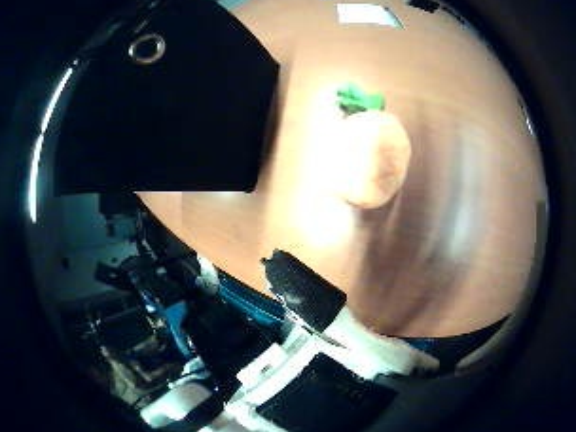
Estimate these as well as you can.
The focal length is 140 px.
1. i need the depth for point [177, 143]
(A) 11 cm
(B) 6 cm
A
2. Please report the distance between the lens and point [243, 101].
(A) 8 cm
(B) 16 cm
B
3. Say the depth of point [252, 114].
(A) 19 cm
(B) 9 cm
A
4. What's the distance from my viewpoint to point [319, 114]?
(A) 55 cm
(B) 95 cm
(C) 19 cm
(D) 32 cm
C
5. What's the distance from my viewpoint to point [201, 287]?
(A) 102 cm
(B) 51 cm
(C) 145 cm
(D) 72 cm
A
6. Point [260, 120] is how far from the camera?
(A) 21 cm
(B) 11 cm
A
